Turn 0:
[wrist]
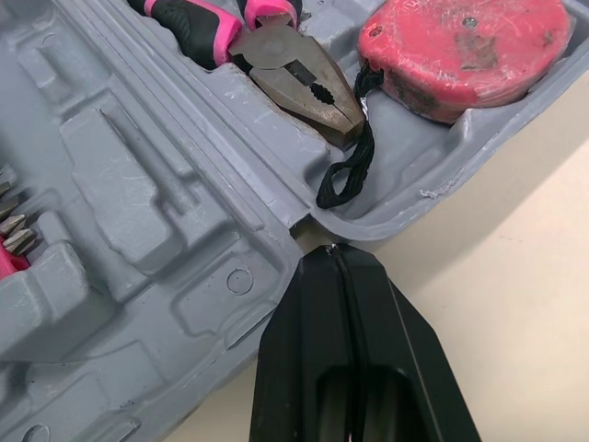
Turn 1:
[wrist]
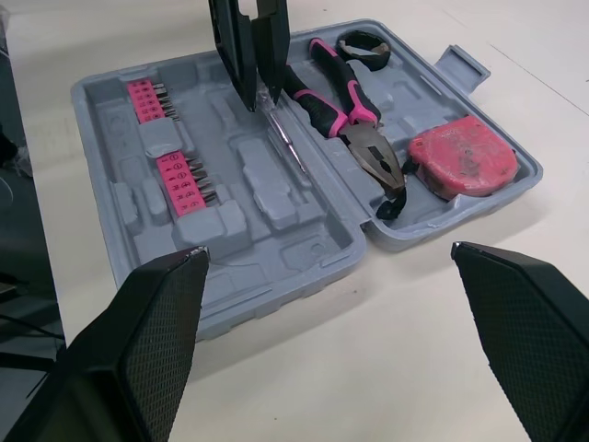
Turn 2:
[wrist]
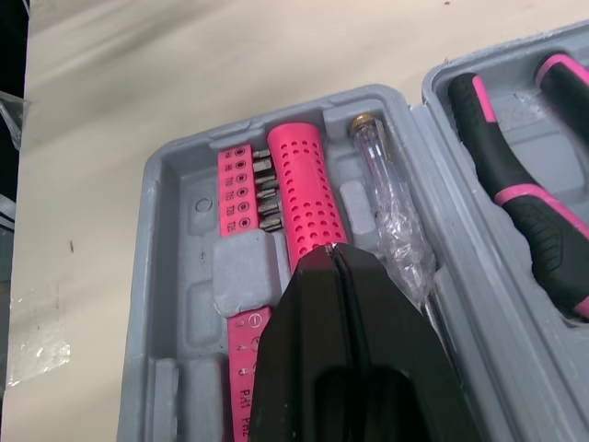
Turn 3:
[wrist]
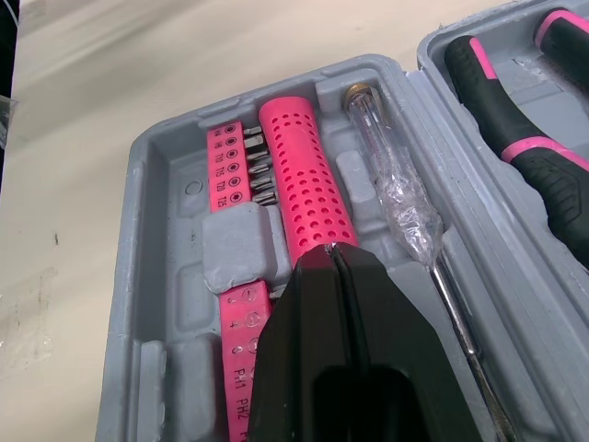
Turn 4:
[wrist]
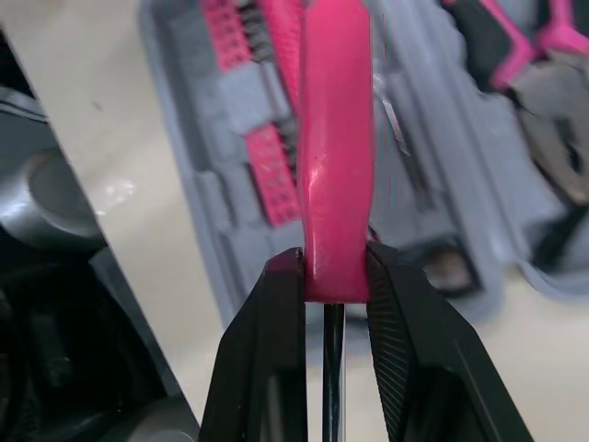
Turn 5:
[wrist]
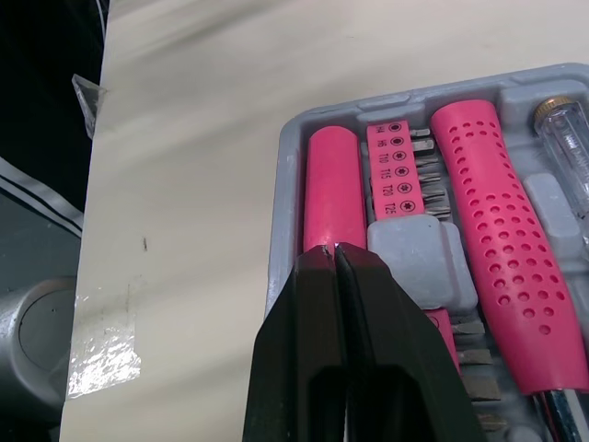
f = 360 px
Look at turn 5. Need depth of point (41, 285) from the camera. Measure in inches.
9.9

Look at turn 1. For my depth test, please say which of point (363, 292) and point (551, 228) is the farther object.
point (551, 228)

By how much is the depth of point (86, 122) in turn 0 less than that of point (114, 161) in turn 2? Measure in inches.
3.2

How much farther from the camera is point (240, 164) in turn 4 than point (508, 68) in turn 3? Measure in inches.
1.2

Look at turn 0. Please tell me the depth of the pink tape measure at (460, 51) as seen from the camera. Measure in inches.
4.3

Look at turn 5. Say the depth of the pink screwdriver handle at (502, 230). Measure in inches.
4.2

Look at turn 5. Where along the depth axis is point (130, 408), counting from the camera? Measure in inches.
4.7

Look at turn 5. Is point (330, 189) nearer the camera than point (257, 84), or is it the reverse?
point (330, 189)

